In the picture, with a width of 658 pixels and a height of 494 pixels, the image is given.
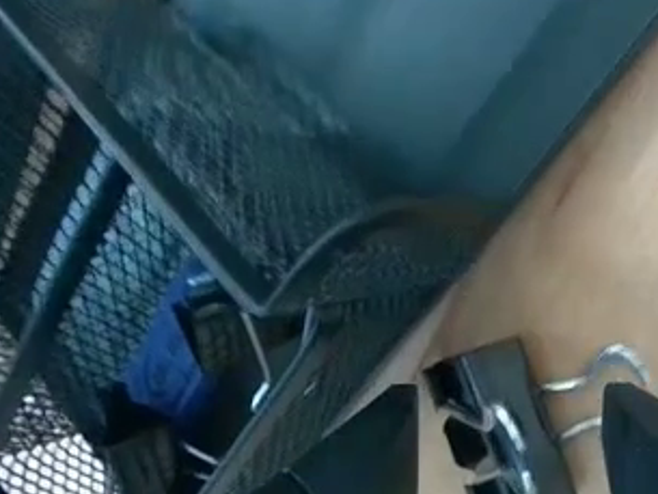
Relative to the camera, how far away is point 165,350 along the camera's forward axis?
6.43 inches

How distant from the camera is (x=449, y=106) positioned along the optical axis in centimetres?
13.1

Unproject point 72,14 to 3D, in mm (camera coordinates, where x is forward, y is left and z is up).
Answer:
(135, 44, 41)

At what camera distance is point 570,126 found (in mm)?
116

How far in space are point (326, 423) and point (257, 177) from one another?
47 mm

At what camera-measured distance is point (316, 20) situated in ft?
0.491

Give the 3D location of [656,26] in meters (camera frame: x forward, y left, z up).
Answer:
(0.108, -0.053, 0.036)

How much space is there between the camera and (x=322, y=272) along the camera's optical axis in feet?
0.299

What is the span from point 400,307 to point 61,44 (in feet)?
0.228

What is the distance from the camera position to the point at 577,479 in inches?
4.76

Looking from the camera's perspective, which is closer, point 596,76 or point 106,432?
point 596,76

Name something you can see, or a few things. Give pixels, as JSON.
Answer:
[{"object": "black wire-mesh rectangular organizer", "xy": [76, 268]}]

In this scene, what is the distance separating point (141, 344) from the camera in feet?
0.556

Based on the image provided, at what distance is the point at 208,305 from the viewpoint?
14.0 cm

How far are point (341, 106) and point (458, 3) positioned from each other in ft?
0.104

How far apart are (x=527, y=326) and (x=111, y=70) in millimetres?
85

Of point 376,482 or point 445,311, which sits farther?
point 445,311

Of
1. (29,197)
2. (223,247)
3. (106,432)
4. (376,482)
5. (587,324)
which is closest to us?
(376,482)
